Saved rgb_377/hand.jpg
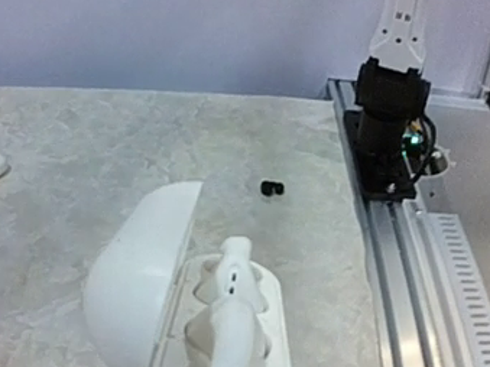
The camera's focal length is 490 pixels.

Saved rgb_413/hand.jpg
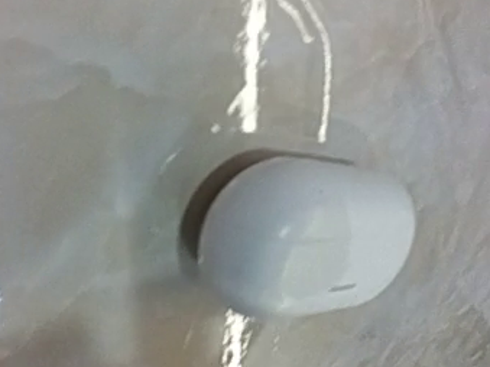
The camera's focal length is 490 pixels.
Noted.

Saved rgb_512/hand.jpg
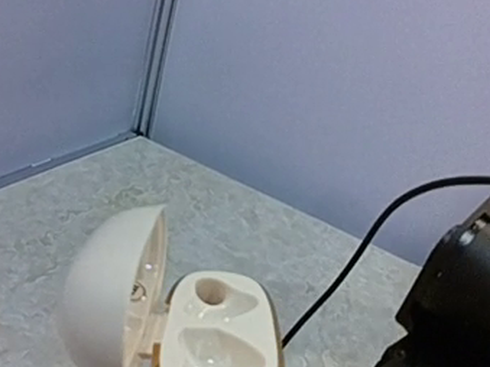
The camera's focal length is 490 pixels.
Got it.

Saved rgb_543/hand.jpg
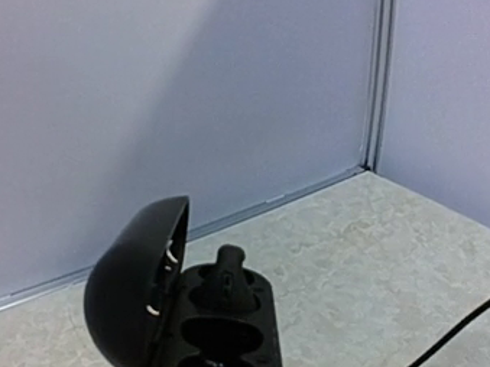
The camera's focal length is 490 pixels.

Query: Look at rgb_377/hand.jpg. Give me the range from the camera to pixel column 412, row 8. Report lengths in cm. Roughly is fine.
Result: ~48 cm
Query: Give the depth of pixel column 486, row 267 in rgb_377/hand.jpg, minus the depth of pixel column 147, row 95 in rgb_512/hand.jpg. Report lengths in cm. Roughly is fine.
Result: -51 cm
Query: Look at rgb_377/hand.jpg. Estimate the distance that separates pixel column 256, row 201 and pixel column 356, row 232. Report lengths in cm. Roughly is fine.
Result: ~12 cm
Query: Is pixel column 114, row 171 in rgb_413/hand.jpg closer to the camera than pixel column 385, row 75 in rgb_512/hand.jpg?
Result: yes
